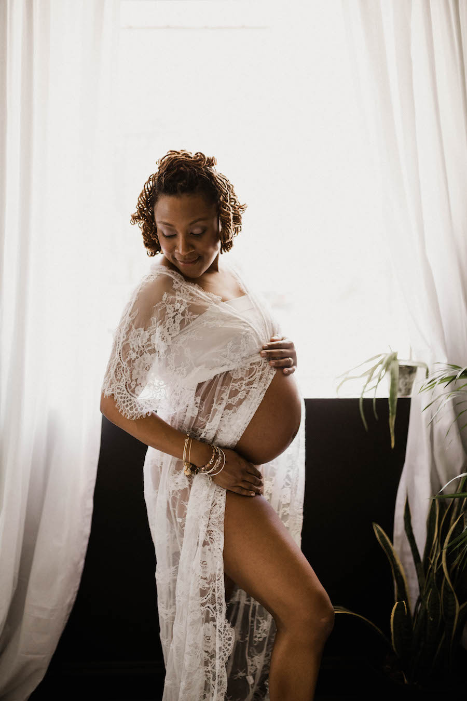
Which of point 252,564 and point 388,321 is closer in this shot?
point 252,564

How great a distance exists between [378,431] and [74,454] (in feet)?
3.61

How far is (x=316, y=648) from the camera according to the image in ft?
4.08

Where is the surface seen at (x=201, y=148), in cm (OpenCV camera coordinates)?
(-13, -83, 218)

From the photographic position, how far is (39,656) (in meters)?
1.74

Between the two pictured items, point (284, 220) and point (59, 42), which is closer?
point (59, 42)

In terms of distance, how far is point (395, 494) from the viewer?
2.01m

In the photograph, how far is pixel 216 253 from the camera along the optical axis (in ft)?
4.78

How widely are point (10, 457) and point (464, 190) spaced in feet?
5.85

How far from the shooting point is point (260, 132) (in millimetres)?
2180

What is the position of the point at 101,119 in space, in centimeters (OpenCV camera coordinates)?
(-44, -77, 176)

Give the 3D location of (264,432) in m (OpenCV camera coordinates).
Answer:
(0.08, 0.22, 1.41)

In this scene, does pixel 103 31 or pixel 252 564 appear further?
pixel 103 31

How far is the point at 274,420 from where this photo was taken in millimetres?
1415

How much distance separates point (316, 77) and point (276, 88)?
6.4 inches

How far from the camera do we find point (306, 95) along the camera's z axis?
6.88 feet

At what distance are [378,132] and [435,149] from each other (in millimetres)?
209

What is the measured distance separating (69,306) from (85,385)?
27 cm

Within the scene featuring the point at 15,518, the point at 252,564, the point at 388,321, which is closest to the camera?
the point at 252,564

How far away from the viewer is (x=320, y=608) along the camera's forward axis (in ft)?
4.09

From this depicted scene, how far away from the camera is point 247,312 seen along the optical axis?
147 cm

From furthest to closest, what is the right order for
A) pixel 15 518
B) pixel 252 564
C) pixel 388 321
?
pixel 388 321 > pixel 15 518 > pixel 252 564

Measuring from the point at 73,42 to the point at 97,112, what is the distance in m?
0.25
